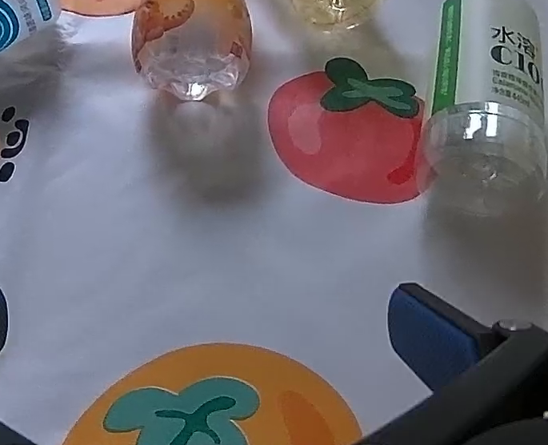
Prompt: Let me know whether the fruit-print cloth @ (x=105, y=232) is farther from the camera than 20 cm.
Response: Yes.

